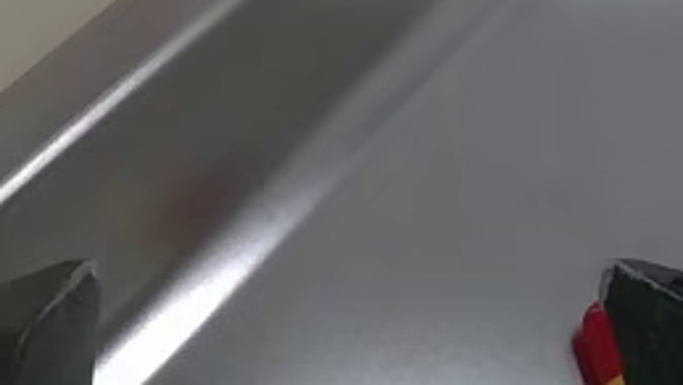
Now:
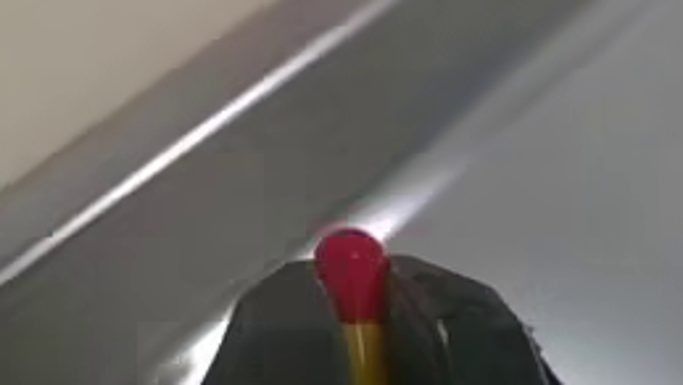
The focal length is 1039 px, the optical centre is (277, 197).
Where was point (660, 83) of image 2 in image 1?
[374, 240]
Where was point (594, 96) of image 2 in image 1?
[295, 266]
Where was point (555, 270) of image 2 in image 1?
out of view
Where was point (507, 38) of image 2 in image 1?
[187, 203]
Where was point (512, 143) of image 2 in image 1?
[194, 341]
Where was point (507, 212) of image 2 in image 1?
out of view
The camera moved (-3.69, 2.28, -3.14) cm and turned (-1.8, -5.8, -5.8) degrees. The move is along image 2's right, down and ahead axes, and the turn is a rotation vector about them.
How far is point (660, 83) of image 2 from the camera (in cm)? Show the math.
Same point in image 1: (374, 240)
Lens distortion: small
Corrected for the turn = (374, 240) rotated by (1.8, 5.8, 5.8) degrees = (478, 223)
Parallax in x = 478 - 660 = -182 px
Pixels from centre = 478 - 277 = 201 px
Depth = (focal length * move right - pixels from centre * move ahead) / parallax = (1039 * (-3.69) - 201 * (-3.14)) / (-182) = (-3833.91 - (-631.14)) / (-182) = -3202.77 / (-182) = 17.6 cm
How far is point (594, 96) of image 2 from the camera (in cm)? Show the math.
Same point in image 1: (295, 266)
Lens distortion: small
Corrected for the turn = (295, 266) rotated by (1.8, 5.8, 5.8) degrees = (395, 240)
Parallax in x = 395 - 594 = -199 px
Pixels from centre = 395 - 277 = 118 px
Depth = (focal length * move right - pixels from centre * move ahead) / parallax = (1039 * (-3.69) - 118 * (-3.14)) / (-199) = (-3833.91 - (-370.52)) / (-199) = -3463.39 / (-199) = 17.4 cm
